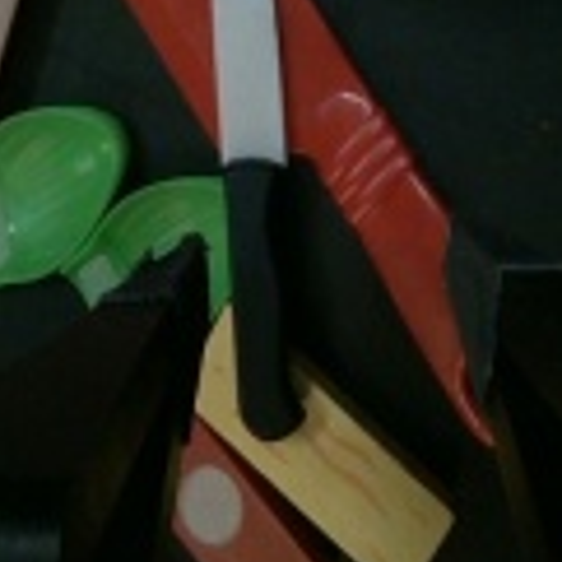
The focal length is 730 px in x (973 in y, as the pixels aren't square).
Looking through the camera, the knife at (248, 71) is about 22.5 cm away.
Measured point to point, the knife at (248, 71) and the spot at pixel (239, 20) are 1.2 cm apart.
Measured from the camera, the spot at pixel (257, 67) is 22.5 cm away.
The 3D distance between the spot at pixel (262, 99) and the spot at pixel (155, 215) comes to 4.7 cm.
The range from the camera to the spot at pixel (155, 215) is 24.1 cm.
The range from the camera to the spot at pixel (239, 20) is 22.3 cm.
The range from the camera to the spot at pixel (262, 99) is 22.6 cm.
